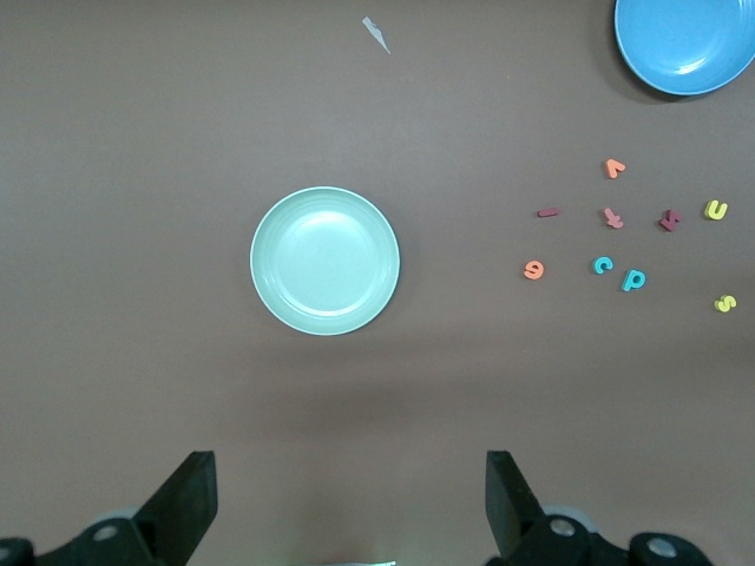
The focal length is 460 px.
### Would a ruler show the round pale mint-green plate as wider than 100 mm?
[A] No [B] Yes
B

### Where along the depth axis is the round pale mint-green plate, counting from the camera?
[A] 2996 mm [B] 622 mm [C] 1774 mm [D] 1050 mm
B

